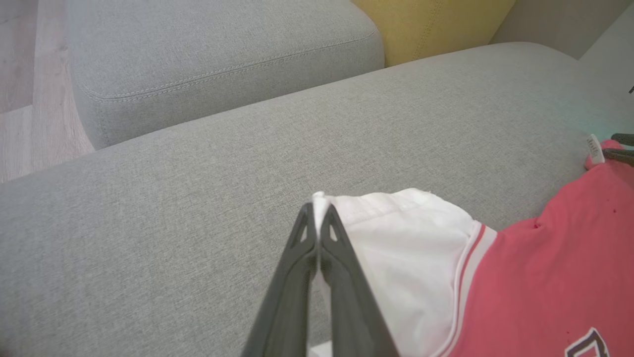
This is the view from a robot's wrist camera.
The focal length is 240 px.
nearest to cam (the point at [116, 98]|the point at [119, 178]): point at [119, 178]
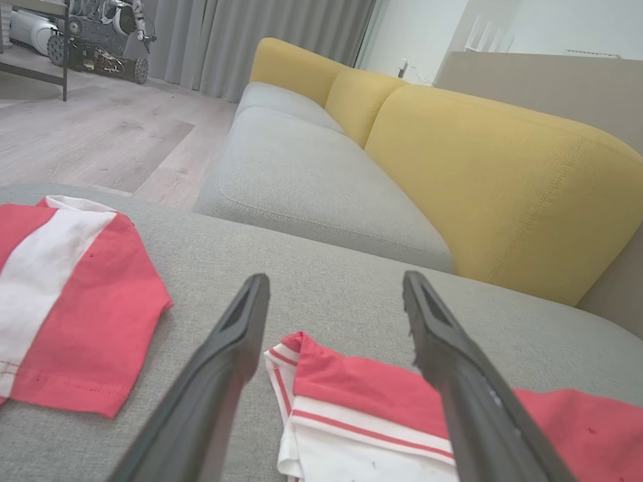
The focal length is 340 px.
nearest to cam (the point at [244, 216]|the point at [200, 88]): point at [244, 216]
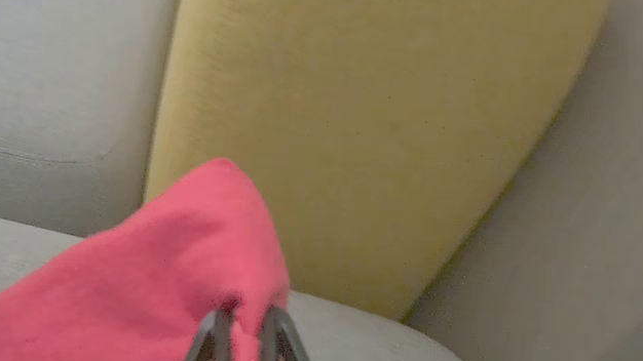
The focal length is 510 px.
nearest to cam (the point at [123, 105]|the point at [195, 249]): point at [195, 249]
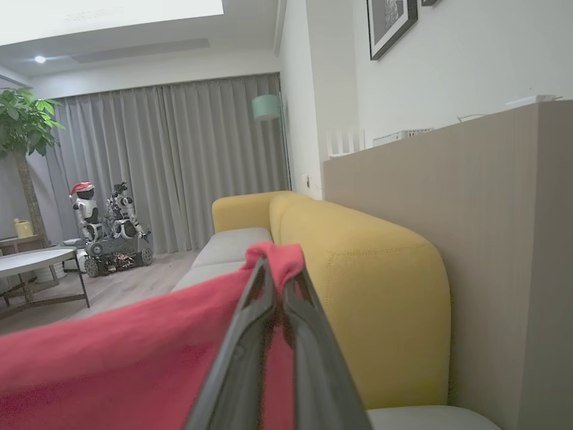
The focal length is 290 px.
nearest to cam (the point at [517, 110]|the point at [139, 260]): point at [517, 110]
